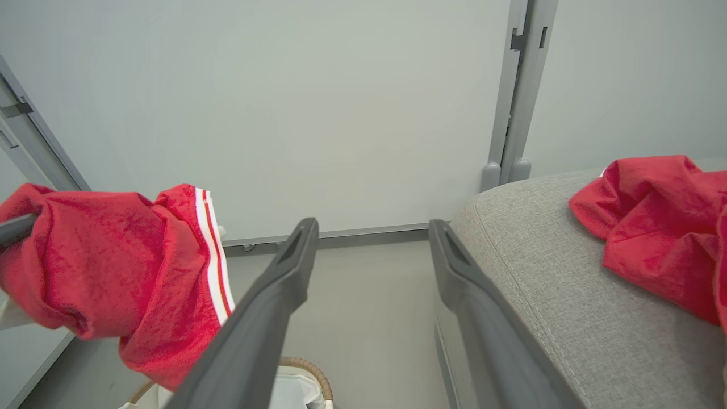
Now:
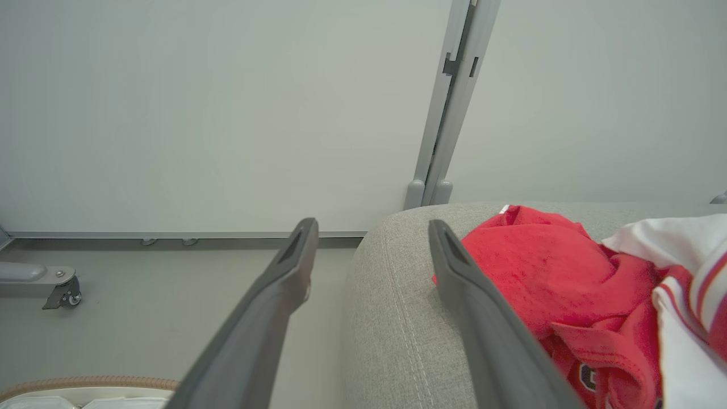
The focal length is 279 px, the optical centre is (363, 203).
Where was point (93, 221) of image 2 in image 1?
hidden
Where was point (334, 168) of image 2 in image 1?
[406, 162]
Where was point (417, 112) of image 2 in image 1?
[487, 94]
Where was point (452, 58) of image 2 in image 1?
[519, 32]
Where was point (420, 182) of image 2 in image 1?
[495, 164]
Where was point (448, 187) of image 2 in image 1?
[527, 166]
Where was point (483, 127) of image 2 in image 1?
[559, 98]
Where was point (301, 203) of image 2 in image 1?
[378, 199]
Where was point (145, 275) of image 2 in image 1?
[248, 276]
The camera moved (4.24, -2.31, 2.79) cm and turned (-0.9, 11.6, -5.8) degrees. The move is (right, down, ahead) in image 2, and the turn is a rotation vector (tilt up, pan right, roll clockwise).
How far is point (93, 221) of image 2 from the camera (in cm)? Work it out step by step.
Same point in image 1: hidden, so can't triangulate
Estimated depth ≈ 59.7 cm
